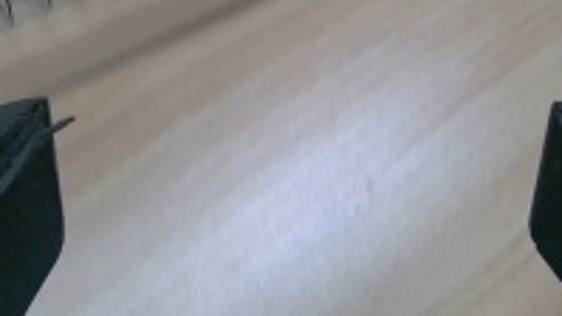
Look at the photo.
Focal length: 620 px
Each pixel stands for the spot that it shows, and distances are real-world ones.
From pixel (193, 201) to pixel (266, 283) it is 3.2 centimeters.
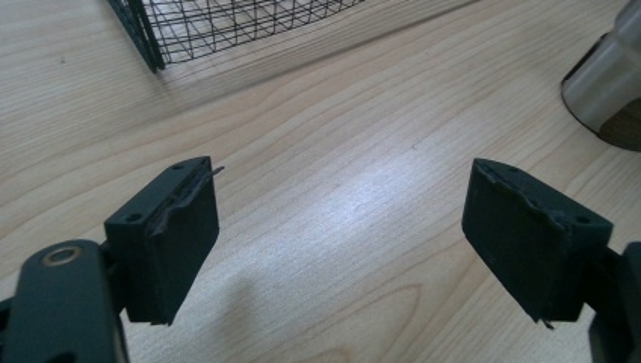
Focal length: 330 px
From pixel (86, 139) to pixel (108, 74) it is 4.7 centimeters.
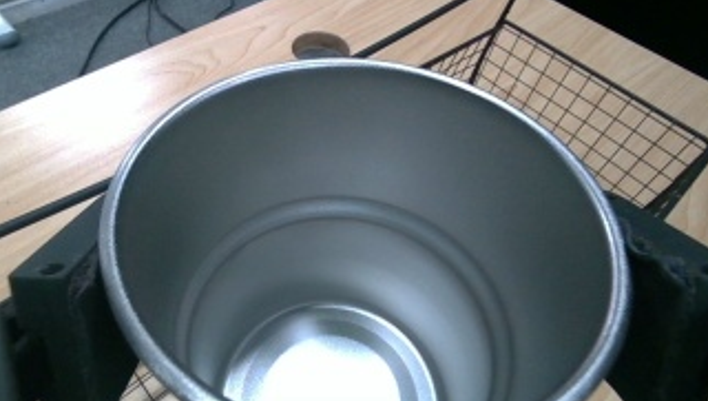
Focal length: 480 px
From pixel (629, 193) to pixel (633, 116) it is 9.2 centimeters.
